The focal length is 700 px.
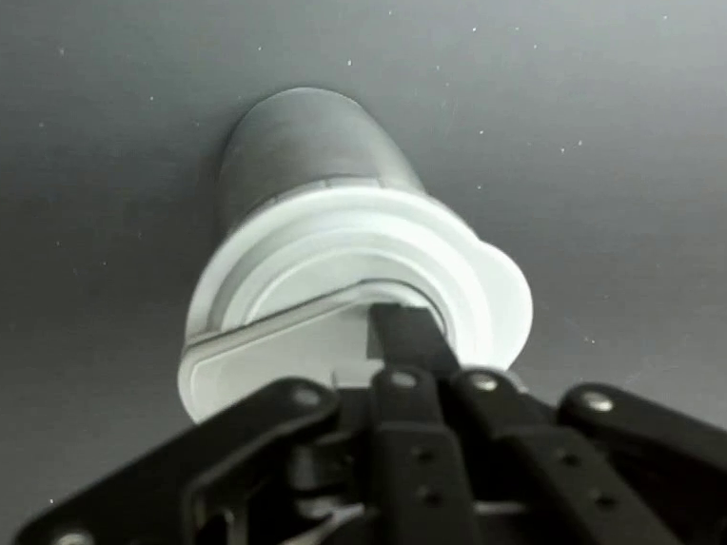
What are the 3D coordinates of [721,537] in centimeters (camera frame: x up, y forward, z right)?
(-3.9, 11.1, 5.2)

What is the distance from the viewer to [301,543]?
0.12m

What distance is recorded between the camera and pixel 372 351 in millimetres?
167

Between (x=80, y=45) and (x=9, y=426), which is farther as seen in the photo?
(x=9, y=426)

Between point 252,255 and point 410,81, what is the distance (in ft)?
0.82

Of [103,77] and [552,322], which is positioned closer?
[103,77]

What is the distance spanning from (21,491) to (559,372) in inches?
14.65

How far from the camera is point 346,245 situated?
175 millimetres

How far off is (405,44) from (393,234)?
0.24 metres

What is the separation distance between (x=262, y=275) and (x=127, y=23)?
256 millimetres

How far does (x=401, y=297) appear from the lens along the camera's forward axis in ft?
0.58

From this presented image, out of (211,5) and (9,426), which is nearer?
(211,5)

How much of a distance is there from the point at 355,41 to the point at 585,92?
0.439 feet

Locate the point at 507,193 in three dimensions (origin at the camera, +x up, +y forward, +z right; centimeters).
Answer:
(4.7, 42.7, 8.4)

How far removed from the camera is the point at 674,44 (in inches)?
16.11

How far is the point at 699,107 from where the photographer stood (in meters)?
0.42

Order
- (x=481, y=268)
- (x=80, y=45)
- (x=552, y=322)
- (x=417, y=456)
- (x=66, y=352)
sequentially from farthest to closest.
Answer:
(x=552, y=322) → (x=66, y=352) → (x=80, y=45) → (x=481, y=268) → (x=417, y=456)

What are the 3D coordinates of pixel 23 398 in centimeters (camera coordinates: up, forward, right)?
(-8.2, 43.4, -22.2)

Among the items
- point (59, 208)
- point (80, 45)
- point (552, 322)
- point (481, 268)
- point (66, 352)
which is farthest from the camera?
point (552, 322)

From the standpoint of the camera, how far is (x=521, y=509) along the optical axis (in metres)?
0.10

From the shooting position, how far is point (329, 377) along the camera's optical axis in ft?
0.61

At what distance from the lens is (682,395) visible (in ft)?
1.61

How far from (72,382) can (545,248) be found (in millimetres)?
310
